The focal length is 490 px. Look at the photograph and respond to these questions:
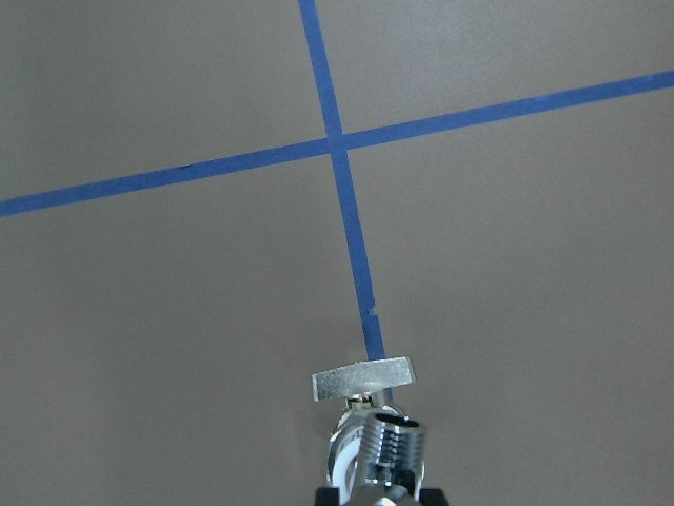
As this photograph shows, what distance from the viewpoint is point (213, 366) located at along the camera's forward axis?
0.28m

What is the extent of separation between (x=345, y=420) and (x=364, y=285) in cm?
8.2

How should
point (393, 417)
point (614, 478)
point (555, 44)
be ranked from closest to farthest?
1. point (393, 417)
2. point (614, 478)
3. point (555, 44)

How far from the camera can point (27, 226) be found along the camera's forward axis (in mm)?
296

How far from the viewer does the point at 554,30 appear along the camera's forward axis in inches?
11.54

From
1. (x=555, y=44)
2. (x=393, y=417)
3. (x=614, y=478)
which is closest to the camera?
(x=393, y=417)

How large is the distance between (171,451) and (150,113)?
202 millimetres

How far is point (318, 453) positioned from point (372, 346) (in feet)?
0.22

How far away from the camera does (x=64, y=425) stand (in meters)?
0.28

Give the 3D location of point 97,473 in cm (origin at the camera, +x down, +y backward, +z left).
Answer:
(12.7, -27.6, 13.7)

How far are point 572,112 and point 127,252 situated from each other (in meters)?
0.28

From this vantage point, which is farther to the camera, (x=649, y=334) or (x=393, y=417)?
(x=649, y=334)

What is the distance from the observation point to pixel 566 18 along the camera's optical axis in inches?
11.56

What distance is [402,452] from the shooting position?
16.3 centimetres

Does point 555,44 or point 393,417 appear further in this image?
point 555,44

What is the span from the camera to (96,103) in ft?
0.99

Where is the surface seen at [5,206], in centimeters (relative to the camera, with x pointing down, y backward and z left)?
(-2.8, -29.8, 20.4)

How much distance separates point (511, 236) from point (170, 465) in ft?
0.77

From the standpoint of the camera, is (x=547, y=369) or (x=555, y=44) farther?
(x=555, y=44)

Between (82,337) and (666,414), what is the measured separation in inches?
13.14

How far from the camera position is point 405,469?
0.530ft

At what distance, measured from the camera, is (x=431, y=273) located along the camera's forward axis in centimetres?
28.0

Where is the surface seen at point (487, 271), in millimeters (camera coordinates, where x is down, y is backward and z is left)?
(12, -279, -86)
